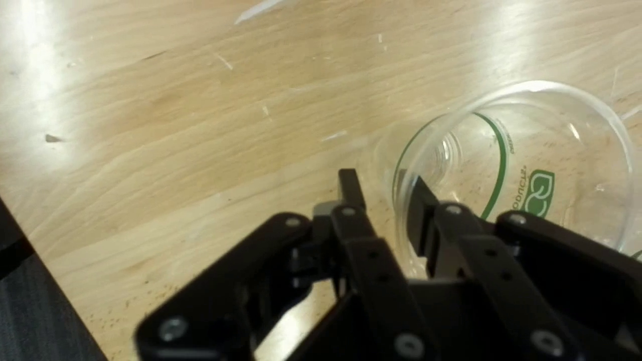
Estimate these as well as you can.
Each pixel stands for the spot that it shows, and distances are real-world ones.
* **est. distance point column 350, row 108 to point column 169, row 56:** 11.3 centimeters
* **distance from camera to the wooden tabletop at column 175, row 151:** 22.6 centimeters
* **point column 242, row 103 range from camera:** 22.7 centimeters
